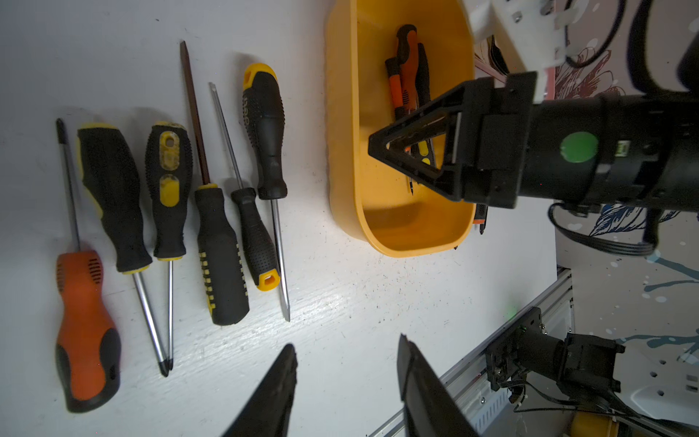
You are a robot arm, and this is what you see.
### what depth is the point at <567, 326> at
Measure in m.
0.613m

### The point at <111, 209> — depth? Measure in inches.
5.5in

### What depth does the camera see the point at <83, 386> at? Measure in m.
0.132m

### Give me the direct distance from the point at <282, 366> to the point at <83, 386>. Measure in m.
0.140m

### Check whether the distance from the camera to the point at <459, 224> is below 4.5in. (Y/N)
N

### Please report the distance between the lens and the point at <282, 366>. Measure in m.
0.079m

